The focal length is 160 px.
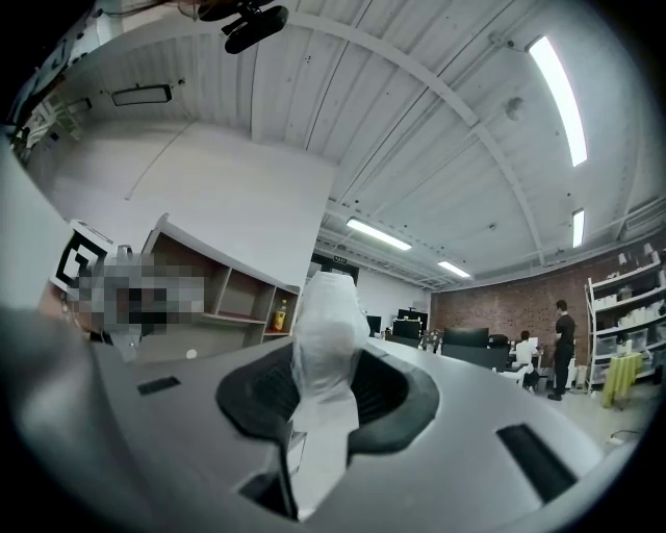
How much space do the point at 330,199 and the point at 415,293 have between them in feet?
13.892

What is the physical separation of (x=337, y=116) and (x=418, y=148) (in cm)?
90.9

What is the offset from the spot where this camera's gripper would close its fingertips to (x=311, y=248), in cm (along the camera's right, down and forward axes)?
(-18.0, -15.9, 125.1)

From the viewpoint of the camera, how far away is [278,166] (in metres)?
1.458

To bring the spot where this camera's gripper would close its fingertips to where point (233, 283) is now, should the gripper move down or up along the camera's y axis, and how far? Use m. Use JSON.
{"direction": "down", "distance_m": 0.068}

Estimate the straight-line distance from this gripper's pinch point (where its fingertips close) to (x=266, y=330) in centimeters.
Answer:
93.4

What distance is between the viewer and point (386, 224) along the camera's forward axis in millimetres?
2734

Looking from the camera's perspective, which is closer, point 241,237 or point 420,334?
point 241,237

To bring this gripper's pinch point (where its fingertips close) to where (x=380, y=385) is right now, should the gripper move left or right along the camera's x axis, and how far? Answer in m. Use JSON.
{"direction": "right", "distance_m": 0.032}

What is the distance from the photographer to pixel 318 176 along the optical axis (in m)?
1.612

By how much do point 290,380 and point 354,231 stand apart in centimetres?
293.9

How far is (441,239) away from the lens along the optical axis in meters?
2.755

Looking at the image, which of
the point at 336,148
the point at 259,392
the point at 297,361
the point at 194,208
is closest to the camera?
the point at 259,392

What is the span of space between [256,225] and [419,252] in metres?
3.212

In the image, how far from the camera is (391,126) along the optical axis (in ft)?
4.016

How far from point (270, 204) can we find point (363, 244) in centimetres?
232.0

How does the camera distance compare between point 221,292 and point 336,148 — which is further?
point 336,148

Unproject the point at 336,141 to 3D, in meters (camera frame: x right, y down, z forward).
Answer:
(0.039, -1.327, 1.509)

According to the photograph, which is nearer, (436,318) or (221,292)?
(221,292)

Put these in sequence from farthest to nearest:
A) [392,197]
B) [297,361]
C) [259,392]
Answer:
[392,197], [297,361], [259,392]

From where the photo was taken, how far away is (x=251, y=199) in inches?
50.05

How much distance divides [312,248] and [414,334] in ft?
7.025

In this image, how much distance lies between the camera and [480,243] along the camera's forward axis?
246.2cm

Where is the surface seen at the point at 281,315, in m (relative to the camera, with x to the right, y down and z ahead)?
(-0.341, 0.367, 0.981)

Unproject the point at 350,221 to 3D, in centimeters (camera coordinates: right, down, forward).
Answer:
(23.6, -54.5, 214.6)

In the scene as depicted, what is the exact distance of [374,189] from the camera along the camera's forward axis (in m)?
2.074

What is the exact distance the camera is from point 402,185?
1888 millimetres
